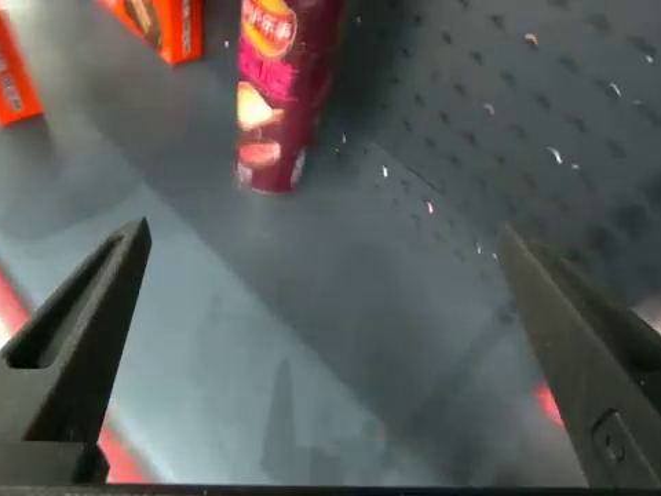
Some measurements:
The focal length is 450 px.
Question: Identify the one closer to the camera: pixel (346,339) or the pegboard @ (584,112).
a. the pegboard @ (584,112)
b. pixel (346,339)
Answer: a

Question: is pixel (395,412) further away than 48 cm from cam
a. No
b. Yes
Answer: a

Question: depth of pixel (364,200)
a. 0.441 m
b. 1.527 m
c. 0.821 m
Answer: a

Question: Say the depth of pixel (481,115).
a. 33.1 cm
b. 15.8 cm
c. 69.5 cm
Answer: a

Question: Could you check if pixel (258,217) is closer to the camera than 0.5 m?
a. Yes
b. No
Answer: a

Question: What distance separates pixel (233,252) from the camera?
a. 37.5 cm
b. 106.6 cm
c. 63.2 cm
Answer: a

